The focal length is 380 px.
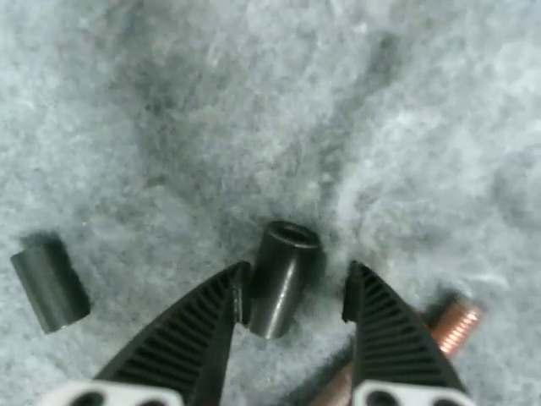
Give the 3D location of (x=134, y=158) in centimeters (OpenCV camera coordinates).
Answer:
(-5.2, -1.6, 13.7)

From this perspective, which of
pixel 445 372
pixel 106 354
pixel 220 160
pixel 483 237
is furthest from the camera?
pixel 106 354

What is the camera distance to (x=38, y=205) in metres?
0.16

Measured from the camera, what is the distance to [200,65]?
12.2 centimetres

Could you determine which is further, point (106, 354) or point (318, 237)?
point (106, 354)

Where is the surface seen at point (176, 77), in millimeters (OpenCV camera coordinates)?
(-34, -41, 125)

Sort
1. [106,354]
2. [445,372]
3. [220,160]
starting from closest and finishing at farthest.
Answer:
[445,372], [220,160], [106,354]

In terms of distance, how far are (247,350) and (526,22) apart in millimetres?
129

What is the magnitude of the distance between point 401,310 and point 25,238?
0.501 feet

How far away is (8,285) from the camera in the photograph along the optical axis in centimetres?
17.0

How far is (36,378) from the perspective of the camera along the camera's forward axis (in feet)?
0.58

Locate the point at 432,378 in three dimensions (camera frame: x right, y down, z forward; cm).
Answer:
(3.2, 3.6, 8.0)

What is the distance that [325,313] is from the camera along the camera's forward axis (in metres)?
0.12

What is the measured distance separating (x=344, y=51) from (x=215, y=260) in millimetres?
80

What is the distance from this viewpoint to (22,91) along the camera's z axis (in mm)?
146

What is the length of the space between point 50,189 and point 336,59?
12.1 centimetres

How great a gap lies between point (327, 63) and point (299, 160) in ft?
0.10

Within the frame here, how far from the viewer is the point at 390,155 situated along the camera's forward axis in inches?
4.27

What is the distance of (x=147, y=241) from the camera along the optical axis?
0.14 meters

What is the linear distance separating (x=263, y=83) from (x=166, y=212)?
2.27 inches

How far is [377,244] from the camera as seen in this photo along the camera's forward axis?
0.377 feet

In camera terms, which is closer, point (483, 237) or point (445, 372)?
point (445, 372)
